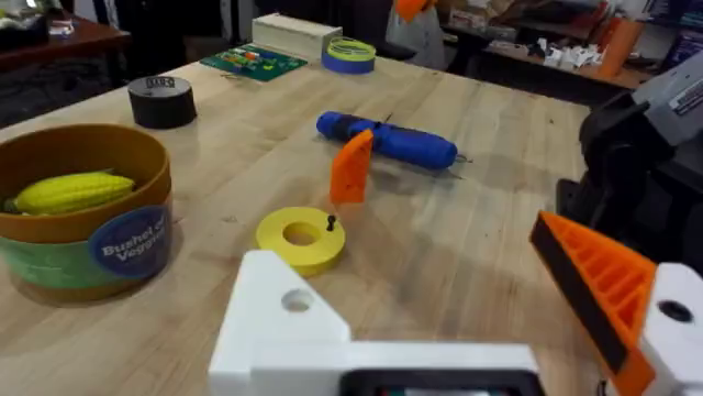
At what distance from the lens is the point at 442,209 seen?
489mm

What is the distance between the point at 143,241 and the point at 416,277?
244 millimetres

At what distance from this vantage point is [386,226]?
450 millimetres

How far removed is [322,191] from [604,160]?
0.985ft

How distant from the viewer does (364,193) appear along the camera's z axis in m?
0.478

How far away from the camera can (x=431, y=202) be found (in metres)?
0.497

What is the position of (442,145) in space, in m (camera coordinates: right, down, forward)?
(0.127, -0.076, 0.540)

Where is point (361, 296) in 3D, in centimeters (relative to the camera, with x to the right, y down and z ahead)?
(1.2, 8.5, 36.3)

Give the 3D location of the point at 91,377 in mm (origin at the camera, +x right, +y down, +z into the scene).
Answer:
(-178, 122, 277)

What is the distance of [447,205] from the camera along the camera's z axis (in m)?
0.497

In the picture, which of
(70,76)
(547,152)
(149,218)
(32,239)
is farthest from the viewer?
(70,76)

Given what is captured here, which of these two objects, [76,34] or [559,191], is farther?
[76,34]

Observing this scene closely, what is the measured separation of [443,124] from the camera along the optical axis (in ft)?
2.281

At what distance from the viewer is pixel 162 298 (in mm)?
336

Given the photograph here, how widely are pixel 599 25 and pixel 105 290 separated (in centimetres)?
191.1

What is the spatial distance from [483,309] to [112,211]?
0.316 meters

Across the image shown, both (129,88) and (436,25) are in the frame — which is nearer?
(129,88)

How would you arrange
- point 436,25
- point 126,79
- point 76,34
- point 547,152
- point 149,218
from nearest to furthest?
point 149,218, point 547,152, point 76,34, point 436,25, point 126,79

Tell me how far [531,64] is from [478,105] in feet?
3.648

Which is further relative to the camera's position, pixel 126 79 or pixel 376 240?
pixel 126 79

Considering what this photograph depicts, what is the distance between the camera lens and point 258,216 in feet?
1.438

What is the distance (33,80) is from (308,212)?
3274mm

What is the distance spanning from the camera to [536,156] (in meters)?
0.632
